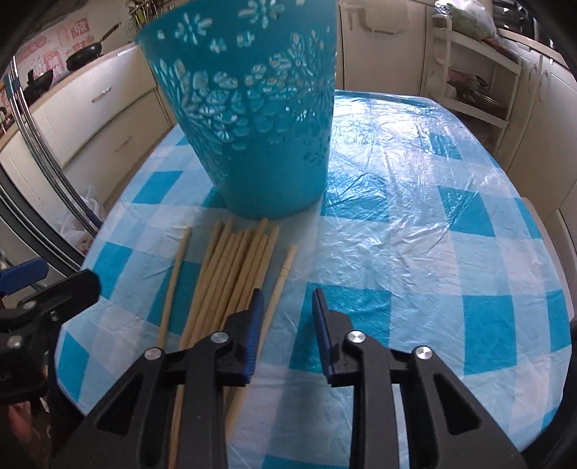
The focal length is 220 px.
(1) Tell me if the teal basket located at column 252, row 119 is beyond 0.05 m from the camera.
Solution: yep
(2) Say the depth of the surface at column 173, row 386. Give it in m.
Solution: Estimated at 0.063 m.
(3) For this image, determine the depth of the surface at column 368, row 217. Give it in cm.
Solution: Depth: 16.6 cm.
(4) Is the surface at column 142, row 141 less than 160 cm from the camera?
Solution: yep
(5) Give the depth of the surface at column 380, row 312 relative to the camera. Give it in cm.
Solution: That's 12.3 cm.
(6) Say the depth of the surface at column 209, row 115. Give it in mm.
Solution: Close to 95 mm.
